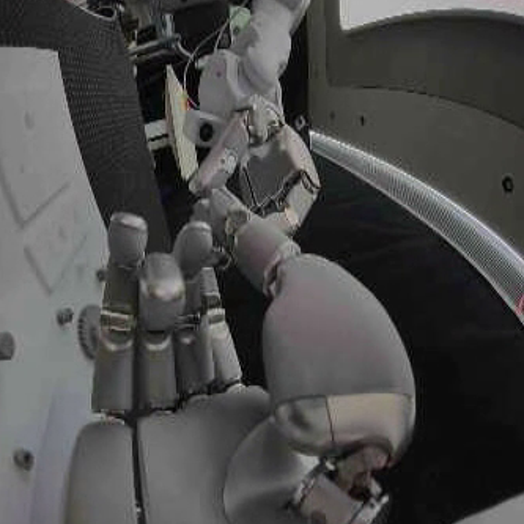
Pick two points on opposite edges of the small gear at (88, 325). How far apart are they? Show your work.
Actual span ~ 5.3 cm
Edge pixels: (88, 306), (88, 357)
Span in the image = 357 - 306 = 51 px
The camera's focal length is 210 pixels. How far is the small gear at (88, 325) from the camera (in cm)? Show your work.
Depth = focal length * actual span / span in the image = 210 * 5.3 / 51 = 21.8 cm
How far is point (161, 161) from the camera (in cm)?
189.9
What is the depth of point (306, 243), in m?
1.143
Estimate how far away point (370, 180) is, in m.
1.539
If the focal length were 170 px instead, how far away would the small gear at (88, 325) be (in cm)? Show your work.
Depth = focal length * actual span / span in the image = 170 * 5.3 / 51 = 17.7 cm
